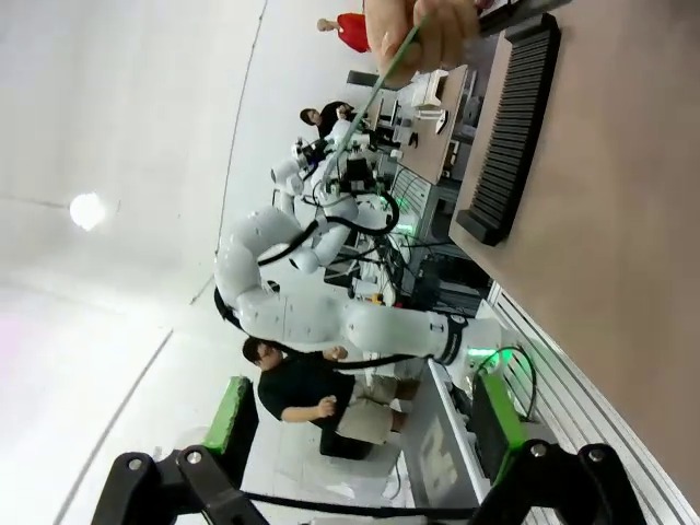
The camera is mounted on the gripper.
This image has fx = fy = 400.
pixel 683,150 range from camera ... 0.32 m
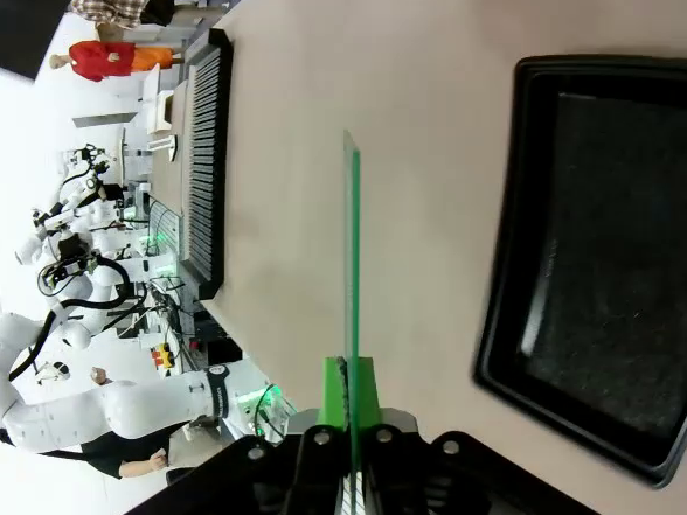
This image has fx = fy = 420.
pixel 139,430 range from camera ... 0.79 m
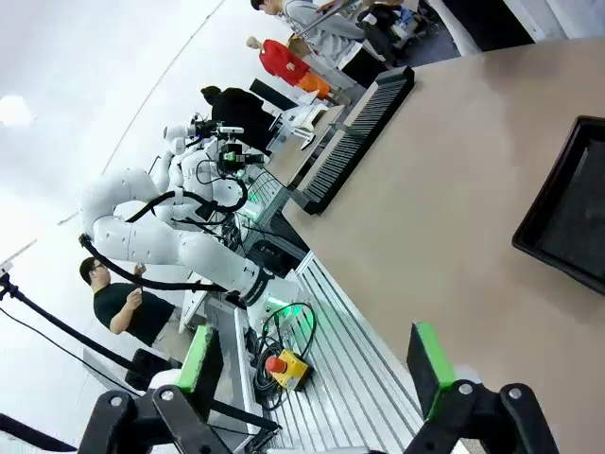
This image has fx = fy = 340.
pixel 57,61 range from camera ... 3.84 m
